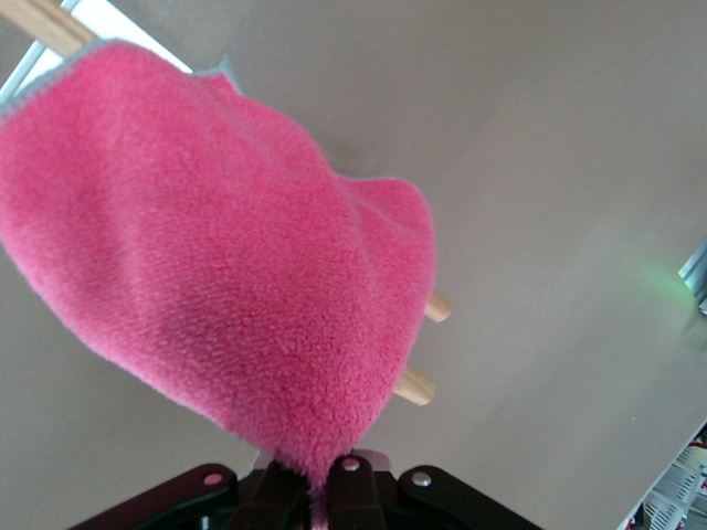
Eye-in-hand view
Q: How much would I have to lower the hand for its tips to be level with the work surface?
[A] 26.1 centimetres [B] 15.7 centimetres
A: B
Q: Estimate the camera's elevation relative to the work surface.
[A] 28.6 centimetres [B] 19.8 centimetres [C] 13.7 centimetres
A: A
